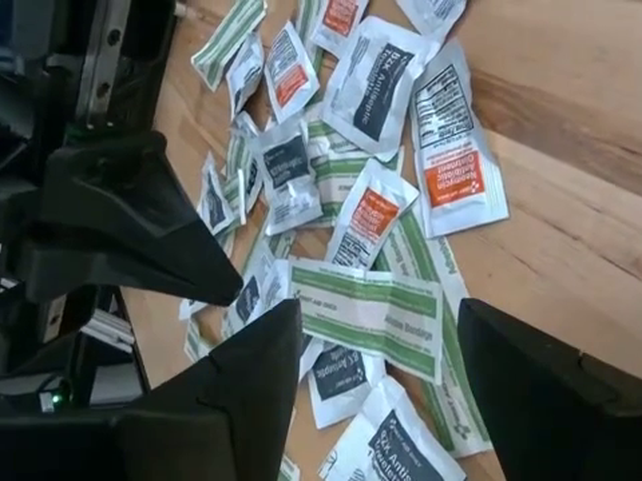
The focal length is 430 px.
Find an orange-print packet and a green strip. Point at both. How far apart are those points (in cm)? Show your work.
Orange-print packet: pixel (380, 198), depth: about 17.6 cm
Green strip: pixel (415, 302), depth: about 15.8 cm
Difference across the image: about 4.1 cm
Depth difference = 17.6 - 15.8 = 1.8 cm
Distance = sqrt(difference across the image^2 + depth difference^2) = sqrt(4.1^2 + 1.8^2) = 4.5 cm
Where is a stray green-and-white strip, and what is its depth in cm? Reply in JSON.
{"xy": [217, 60], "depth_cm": 30.7}
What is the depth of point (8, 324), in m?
0.184
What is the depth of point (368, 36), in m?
0.190
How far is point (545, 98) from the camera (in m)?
0.129
